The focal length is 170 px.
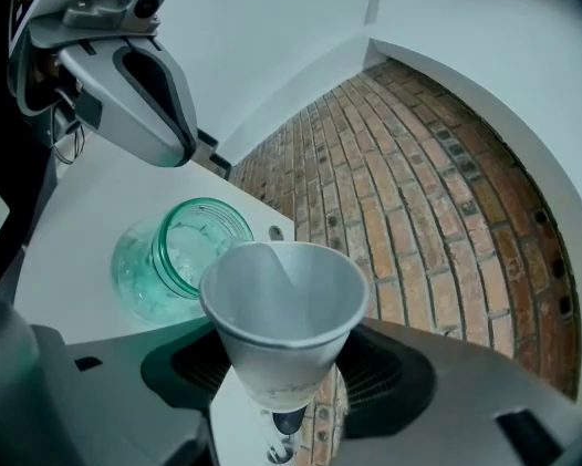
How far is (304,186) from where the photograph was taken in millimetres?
663

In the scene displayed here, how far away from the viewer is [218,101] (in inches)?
38.60

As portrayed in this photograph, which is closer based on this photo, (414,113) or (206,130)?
(414,113)

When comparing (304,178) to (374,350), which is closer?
(374,350)

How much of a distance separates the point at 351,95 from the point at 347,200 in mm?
637

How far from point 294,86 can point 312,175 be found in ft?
2.358

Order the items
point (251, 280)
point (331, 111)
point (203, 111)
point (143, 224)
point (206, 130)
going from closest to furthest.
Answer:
point (251, 280) → point (143, 224) → point (331, 111) → point (203, 111) → point (206, 130)

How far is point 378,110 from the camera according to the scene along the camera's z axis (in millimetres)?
548

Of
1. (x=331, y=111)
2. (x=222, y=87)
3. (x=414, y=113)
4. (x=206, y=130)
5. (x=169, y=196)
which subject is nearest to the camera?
(x=169, y=196)

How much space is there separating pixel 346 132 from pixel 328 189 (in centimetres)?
28.6

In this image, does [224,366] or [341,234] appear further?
[341,234]

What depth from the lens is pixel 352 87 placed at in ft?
2.329

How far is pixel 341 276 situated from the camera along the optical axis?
0.085 metres

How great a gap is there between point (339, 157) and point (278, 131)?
670 mm

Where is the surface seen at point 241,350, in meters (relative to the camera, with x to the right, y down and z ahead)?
(-0.018, 0.045, 0.055)

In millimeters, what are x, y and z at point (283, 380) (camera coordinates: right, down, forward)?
(-3, 67, 62)

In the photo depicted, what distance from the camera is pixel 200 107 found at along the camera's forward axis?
101.8 centimetres

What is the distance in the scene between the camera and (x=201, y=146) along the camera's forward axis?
1303 mm

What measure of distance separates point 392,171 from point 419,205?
0.139 m

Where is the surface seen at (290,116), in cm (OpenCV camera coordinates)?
(0.3, -80.0, 102.4)

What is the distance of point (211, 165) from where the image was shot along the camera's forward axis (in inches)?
52.63

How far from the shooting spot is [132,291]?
19.0 centimetres

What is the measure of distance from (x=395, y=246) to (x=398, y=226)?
0.171ft
